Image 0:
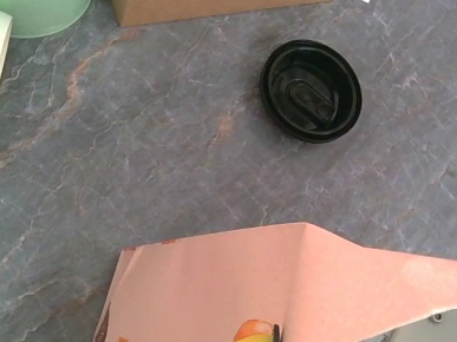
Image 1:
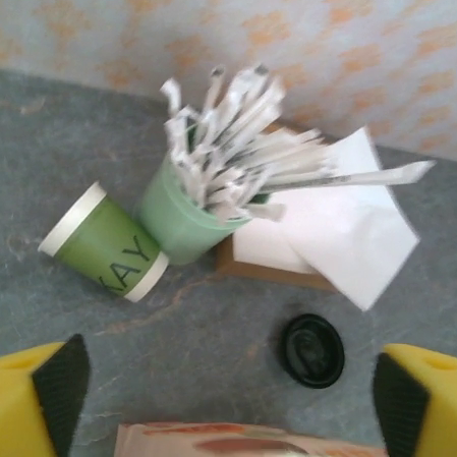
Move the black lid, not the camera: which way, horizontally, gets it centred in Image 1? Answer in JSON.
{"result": "left"}
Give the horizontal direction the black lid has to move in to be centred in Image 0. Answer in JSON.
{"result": "left"}
